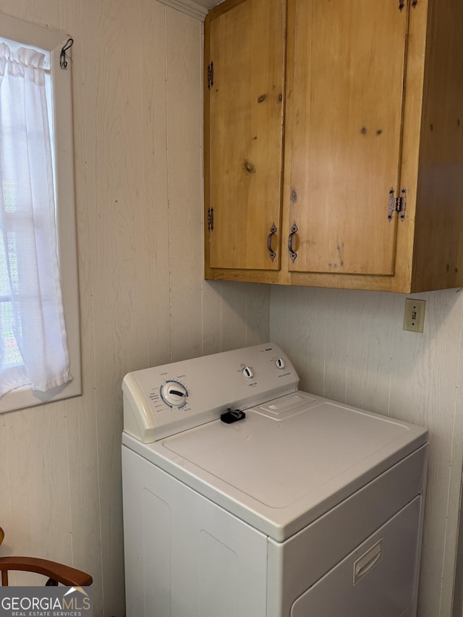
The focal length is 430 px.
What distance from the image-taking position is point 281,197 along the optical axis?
1409mm

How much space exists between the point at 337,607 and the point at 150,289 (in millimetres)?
1109

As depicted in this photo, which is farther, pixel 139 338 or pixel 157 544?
pixel 139 338

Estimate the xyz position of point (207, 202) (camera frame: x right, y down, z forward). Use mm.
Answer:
(-95, -415, 1688)

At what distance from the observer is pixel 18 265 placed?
120cm

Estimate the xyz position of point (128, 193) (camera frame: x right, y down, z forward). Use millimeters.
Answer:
(-352, -393, 1479)

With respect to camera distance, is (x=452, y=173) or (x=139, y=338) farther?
(x=139, y=338)

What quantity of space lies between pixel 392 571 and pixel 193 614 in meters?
0.61

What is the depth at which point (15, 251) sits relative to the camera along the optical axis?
47.1 inches

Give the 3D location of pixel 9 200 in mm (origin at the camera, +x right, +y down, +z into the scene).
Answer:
(-604, -295, 1179)

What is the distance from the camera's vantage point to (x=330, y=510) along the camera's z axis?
3.36 feet

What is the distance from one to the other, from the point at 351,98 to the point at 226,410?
1.05 meters

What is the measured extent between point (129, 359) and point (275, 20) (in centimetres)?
121

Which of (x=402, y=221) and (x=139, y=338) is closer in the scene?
(x=402, y=221)

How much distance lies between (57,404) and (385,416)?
111 cm

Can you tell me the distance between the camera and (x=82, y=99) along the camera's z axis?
4.38 ft

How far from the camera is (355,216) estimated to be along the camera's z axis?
1.23 metres

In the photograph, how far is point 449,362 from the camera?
1448mm

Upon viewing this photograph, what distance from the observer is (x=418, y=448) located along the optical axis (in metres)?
1.37

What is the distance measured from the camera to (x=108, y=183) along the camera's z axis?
142 centimetres

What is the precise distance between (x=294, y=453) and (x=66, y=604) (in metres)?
0.70
